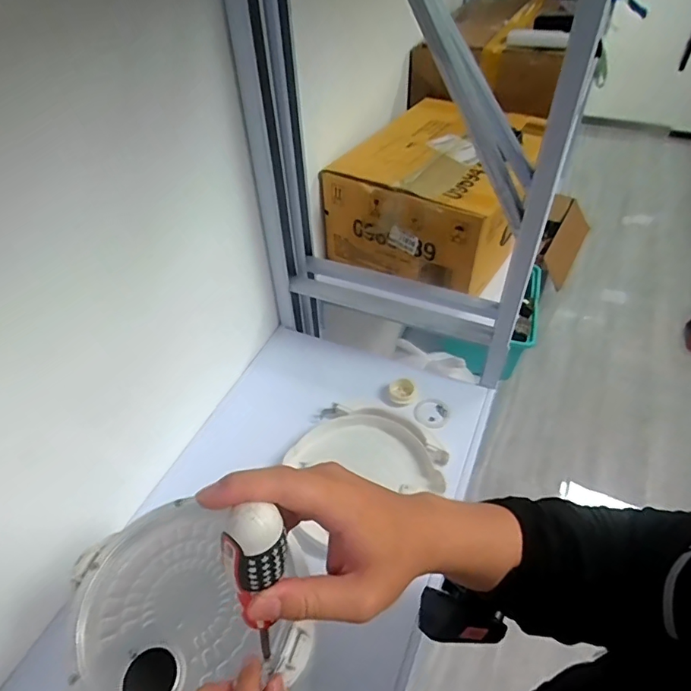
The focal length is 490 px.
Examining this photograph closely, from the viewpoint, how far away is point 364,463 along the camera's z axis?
0.735 meters

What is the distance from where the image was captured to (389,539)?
0.937 feet

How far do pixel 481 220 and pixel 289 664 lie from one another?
0.685m

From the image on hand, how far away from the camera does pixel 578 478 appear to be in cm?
247.7

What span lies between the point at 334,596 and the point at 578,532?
208mm

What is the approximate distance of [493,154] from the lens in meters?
0.606

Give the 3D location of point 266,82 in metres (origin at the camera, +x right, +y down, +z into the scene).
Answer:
(-0.105, -0.352, 0.656)

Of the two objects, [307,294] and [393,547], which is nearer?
[393,547]

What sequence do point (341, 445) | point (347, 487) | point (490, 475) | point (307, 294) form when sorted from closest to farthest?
point (347, 487), point (341, 445), point (307, 294), point (490, 475)

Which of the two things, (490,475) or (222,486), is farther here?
(490,475)

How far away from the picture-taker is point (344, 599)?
0.895 ft

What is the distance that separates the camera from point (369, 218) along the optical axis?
95.3 cm

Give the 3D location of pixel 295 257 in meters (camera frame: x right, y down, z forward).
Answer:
(-0.089, -0.155, 0.865)

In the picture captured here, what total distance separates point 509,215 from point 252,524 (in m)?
0.547

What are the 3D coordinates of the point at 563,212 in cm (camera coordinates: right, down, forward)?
(113.3, -69.2, 254.5)

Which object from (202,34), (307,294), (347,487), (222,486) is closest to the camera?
(222,486)

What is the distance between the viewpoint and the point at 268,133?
69.1 centimetres

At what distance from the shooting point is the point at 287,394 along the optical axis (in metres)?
0.836

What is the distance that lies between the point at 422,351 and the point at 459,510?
135.3 centimetres

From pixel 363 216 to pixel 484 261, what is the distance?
0.288m

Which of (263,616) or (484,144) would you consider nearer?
(263,616)

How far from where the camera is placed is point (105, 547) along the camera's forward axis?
17.95 inches
